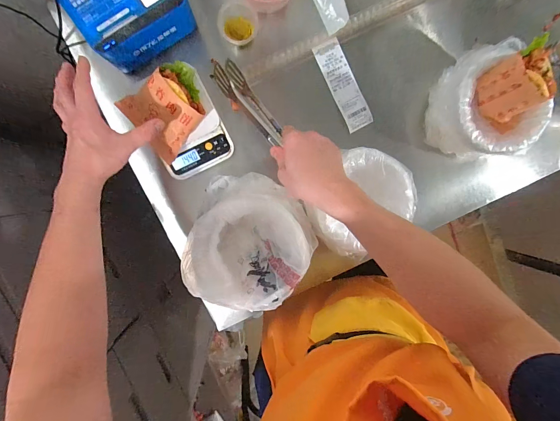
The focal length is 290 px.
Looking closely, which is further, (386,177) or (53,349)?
(386,177)

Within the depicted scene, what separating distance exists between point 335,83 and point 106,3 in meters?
0.400

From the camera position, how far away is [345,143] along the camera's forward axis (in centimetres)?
59.4

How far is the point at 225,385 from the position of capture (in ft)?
4.131

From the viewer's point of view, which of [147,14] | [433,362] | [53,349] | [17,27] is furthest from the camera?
[17,27]

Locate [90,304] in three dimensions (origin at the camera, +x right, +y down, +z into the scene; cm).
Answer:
(-22.7, 11.3, 34.7)

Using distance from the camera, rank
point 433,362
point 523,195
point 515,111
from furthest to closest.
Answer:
point 523,195 → point 515,111 → point 433,362

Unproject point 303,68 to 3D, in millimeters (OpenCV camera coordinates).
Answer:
(48, -281, 567)

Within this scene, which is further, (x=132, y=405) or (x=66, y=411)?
(x=132, y=405)

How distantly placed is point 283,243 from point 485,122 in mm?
462

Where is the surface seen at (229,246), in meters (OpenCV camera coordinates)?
(-0.097, 0.069, 0.549)

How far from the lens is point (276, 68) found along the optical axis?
1.831 feet

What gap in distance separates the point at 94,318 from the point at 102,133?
232 millimetres

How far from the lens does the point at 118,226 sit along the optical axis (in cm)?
74.1

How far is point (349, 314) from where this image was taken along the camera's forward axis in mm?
529

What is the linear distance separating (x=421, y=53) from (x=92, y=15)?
0.586 metres

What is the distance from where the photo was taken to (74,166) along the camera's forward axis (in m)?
0.363

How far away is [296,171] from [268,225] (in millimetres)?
172

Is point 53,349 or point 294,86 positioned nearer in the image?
point 53,349

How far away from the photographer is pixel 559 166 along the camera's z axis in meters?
0.609

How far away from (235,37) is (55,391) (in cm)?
57.7

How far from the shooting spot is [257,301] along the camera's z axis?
477mm

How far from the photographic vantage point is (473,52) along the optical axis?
511 millimetres
